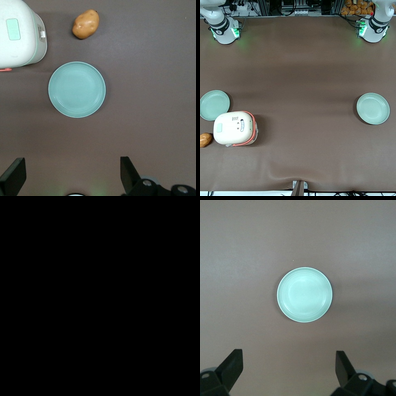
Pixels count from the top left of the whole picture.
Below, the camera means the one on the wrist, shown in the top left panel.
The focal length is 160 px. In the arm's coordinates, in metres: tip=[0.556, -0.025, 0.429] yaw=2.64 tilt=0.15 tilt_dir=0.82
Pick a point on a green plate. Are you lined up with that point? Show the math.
Green plate: pixel (77, 89)
Spot straight below the gripper: (86, 83)
Offset right in the picture ≈ -0.032 m
Offset up in the picture ≈ -0.022 m
Picture right, in the arm's axes = (cos(yaw), sin(yaw)) = (cos(2.64), sin(2.64)) = (-0.877, 0.481)
Picture up, in the arm's axes = (-sin(yaw), cos(yaw)) = (-0.481, -0.877)
Move = offset right × picture right + offset up × picture up = -0.032 × (-0.877, 0.481) + (-0.022) × (-0.481, -0.877) = (0.039, 0.004) m
Goal = tip + move = (0.556, -0.025) + (0.039, 0.004) = (0.595, -0.021) m
Distance to move = √(0.039² + 0.004²) = 0.039 m
Lined up (within 0.02 m)? 0.039 ≥ 0.02, so no
